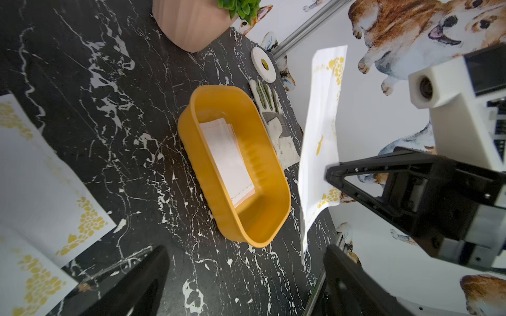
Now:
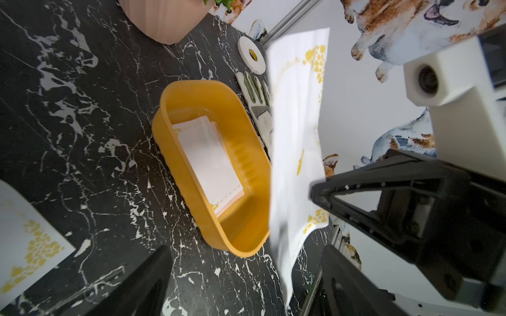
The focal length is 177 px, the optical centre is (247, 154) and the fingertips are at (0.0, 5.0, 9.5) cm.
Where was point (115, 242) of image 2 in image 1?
[145, 224]
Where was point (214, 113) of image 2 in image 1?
[230, 116]
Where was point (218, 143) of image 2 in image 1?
[233, 143]
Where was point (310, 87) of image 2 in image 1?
[330, 87]
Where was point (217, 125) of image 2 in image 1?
[233, 127]
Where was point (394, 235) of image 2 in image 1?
[395, 211]
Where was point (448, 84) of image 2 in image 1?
[440, 90]
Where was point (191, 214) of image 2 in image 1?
[208, 206]
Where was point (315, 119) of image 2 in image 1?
[333, 113]
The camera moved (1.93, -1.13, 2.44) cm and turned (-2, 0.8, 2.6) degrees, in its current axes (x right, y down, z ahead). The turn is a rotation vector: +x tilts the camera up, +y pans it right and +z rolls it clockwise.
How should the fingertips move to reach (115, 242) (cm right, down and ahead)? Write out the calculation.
Match in image 1: (145, 224)
Lens distortion: small
Without the rotation = (145, 224) rotated by (2, -0.8, -2.6) degrees = (146, 222)
Shift in x = 146 − 115 = 31 px
Pixels from centre = 146 − 247 = -101 px
Depth = (focal length × move right − pixels from centre × move ahead) / shift = (177 × 1.93 − (-101) × 2.44) / 31 = (341.61 − (-246.44)) / 31 = 588.05 / 31 = 19.0 cm
Right of the camera ≈ -14.2 cm
Down from the camera ≈ 8.9 cm
From the fingertips = (right, down, depth) − fingertips = (-14.2, 8.9, 19.0) − (0.0, 5.0, 9.5) = (-14.2, 3.9, 9.5) cm
Between the fingers? no
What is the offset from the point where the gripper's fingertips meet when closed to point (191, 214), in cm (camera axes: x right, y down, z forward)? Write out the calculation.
Match in image 1: (208, 206)
Lens distortion: small
Without the rotation = (208, 206) rotated by (2, -0.8, -2.6) degrees = (208, 201)
Shift in x = 208 − 191 = 17 px
Pixels from centre = 208 − 247 = -39 px
Depth = (focal length × move right − pixels from centre × move ahead) / shift = (177 × 1.93 − (-39) × 2.44) / 17 = (341.61 − (-95.16)) / 17 = 436.77 / 17 = 25.7 cm
Right of the camera ≈ -8.2 cm
Down from the camera ≈ 8.1 cm
From the fingertips = (right, down, depth) − fingertips = (-8.2, 8.1, 25.7) − (0.0, 5.0, 9.5) = (-8.2, 3.1, 16.2) cm
Between the fingers? no
